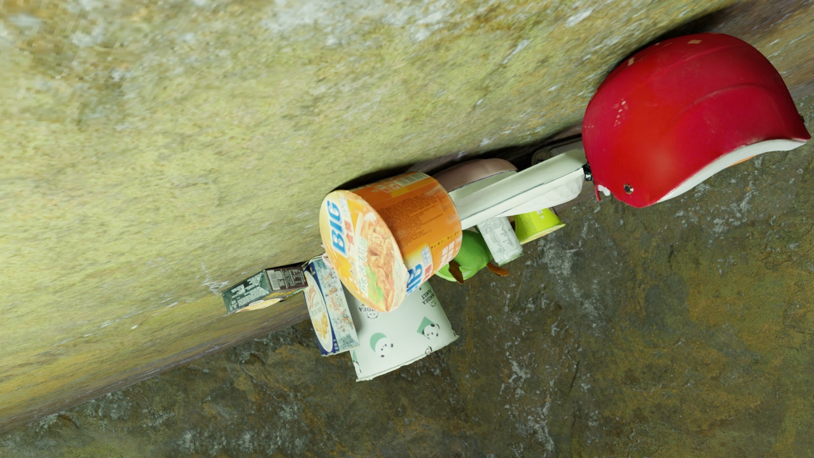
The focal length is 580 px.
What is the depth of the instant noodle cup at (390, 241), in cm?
68.5
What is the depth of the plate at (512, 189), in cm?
85.3
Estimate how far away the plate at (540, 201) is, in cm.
103.2
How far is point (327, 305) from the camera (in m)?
1.129
